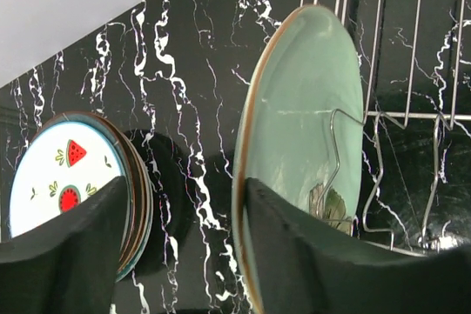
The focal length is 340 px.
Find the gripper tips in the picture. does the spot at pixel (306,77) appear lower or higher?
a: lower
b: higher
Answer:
b
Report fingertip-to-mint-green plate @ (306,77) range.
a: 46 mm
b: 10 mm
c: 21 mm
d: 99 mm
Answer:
d
